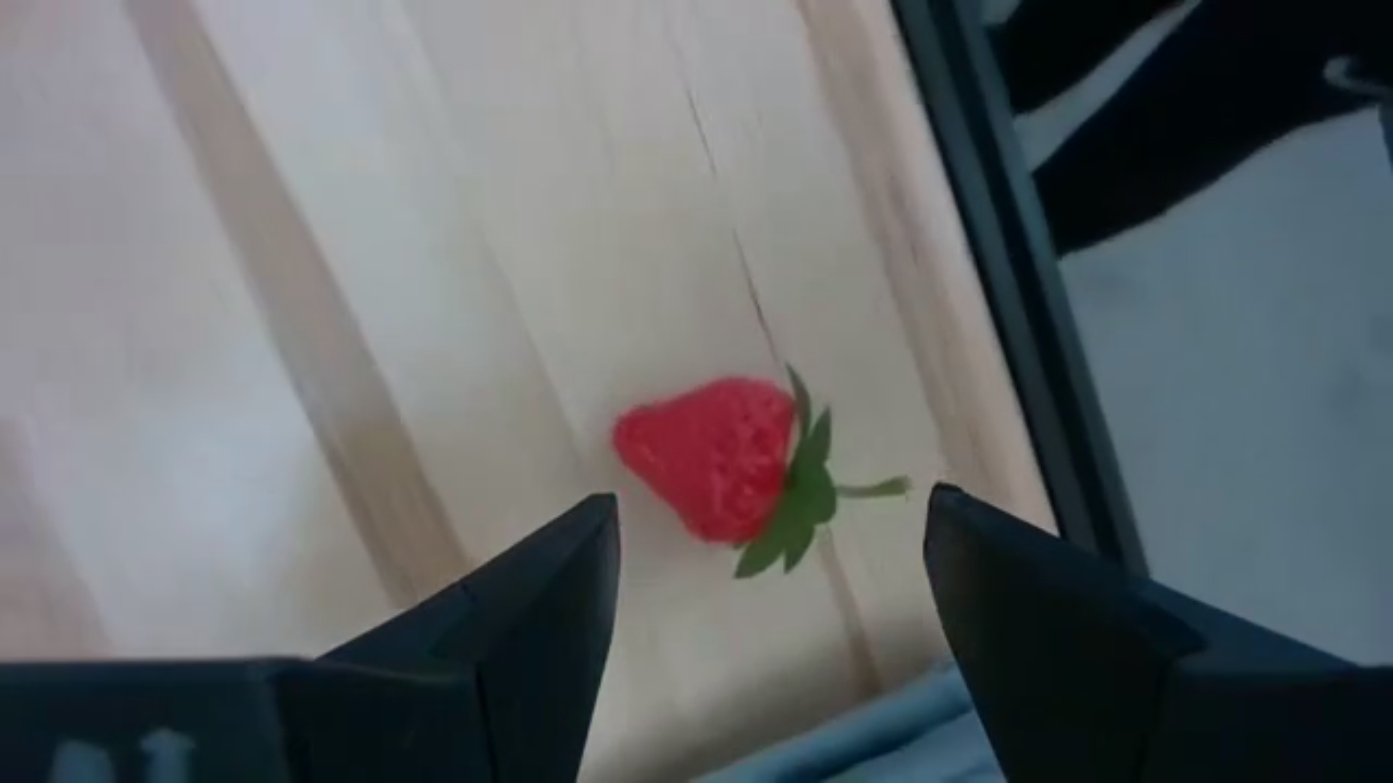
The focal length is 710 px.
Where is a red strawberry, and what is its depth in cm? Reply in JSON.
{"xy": [699, 442], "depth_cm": 13.6}
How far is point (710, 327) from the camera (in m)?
0.153
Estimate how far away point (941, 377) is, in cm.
16.7
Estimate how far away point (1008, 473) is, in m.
0.172
